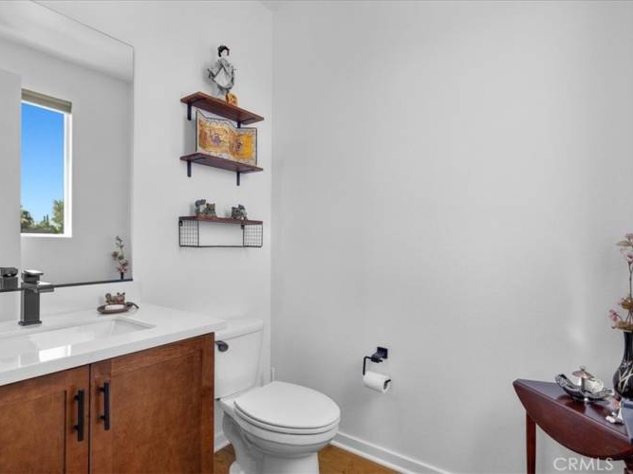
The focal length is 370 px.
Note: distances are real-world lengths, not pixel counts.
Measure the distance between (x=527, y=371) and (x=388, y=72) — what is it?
163 centimetres

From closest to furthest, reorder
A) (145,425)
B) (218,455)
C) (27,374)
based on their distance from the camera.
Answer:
(27,374) → (145,425) → (218,455)

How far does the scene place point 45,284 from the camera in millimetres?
1355

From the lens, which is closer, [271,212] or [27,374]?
[27,374]

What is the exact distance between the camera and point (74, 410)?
0.98m

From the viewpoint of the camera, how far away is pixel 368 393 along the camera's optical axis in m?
2.08

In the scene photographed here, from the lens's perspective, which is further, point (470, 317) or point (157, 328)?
point (470, 317)

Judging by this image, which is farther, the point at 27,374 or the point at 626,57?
the point at 626,57

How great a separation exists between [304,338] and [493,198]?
4.51 feet

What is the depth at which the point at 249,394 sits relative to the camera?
67.5 inches

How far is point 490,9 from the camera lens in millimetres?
1717

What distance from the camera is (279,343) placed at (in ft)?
8.05

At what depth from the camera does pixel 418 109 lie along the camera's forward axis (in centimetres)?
191

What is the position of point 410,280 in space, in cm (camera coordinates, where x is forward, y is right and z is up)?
(194, 49, -23)

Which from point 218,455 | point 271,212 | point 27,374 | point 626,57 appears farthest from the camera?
point 271,212

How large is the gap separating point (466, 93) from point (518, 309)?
1.04 m

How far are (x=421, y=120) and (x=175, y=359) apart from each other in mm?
1596

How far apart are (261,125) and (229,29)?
583 millimetres

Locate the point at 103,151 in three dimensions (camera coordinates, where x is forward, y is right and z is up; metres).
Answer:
(1.65, -0.97, 0.39)

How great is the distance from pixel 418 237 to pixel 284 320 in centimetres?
107

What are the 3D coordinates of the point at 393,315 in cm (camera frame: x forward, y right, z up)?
(199, 42, -42)

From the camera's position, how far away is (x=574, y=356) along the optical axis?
1.52m

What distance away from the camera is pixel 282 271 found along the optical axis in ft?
7.98
